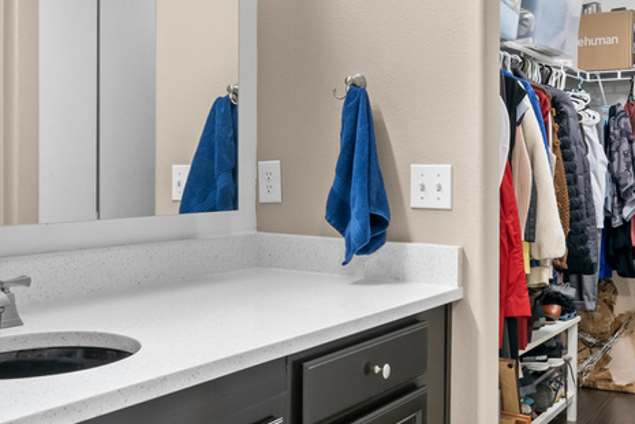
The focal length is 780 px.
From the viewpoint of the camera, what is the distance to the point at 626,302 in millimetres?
4629

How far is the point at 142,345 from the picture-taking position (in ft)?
4.44

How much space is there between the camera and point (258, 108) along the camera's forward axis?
95.4 inches

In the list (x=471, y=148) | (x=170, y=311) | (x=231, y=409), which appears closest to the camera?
(x=231, y=409)

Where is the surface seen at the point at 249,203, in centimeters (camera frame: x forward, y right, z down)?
(240, -21, -3)

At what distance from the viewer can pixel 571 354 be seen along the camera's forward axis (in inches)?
151

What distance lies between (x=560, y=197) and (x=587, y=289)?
2.20ft

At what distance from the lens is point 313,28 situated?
2304 mm

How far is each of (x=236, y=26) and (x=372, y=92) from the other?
0.43 metres

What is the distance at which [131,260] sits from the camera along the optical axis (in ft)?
6.34

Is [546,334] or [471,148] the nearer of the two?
[471,148]

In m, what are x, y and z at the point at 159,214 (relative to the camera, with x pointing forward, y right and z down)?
(1.98, -0.41, 0.00)

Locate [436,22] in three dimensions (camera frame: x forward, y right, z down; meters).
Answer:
(2.09, 0.31, -0.51)

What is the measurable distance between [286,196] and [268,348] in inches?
41.2

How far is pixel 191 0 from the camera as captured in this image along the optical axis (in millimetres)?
2039

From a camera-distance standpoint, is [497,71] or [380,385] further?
[497,71]

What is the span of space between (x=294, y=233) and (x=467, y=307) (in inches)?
22.3

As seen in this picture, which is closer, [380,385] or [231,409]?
[231,409]

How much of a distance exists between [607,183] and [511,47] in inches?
60.9

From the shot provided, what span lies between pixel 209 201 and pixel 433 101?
660 mm

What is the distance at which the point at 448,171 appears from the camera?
2.10 m

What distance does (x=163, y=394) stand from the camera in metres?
1.15

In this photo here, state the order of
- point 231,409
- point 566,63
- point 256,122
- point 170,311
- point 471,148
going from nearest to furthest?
1. point 231,409
2. point 170,311
3. point 471,148
4. point 256,122
5. point 566,63
